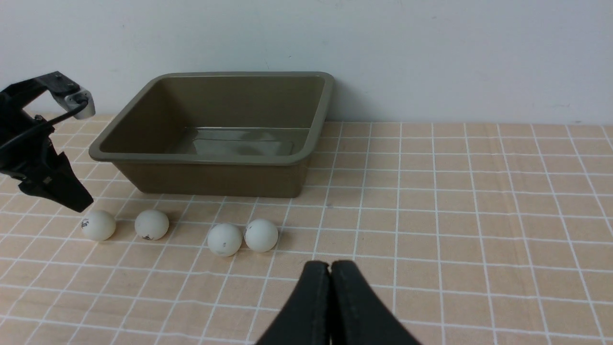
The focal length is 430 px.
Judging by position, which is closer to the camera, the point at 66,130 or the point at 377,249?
the point at 377,249

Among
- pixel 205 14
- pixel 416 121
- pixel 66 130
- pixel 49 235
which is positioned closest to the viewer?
pixel 49 235

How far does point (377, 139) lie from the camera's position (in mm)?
675

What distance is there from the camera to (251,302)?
475mm

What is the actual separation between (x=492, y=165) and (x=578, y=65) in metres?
0.175

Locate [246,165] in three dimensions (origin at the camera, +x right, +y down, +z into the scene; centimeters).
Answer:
(-8.5, -1.9, 52.7)

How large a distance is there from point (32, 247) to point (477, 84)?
0.658m

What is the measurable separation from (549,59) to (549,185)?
175 millimetres

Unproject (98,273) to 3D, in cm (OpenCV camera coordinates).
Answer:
(-26.6, 11.4, 53.5)

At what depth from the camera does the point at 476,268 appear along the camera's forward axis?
471 mm

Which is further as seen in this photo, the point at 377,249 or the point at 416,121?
the point at 416,121

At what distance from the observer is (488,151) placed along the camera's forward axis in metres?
0.618

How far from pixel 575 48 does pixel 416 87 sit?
210mm

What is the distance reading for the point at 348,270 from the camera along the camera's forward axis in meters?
0.107

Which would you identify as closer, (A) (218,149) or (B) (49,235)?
(B) (49,235)

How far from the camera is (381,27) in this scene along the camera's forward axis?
611 millimetres

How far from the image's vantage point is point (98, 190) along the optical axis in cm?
66.1

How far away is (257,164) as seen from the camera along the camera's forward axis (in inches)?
20.53

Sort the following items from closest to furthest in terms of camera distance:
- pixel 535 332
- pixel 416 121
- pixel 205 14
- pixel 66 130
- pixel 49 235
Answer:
pixel 535 332
pixel 49 235
pixel 205 14
pixel 416 121
pixel 66 130

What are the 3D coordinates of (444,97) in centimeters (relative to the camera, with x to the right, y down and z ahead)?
(19.5, -12.7, 66.2)

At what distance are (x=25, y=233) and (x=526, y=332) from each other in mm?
637

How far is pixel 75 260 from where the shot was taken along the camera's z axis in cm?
55.7

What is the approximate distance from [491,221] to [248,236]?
0.944 ft
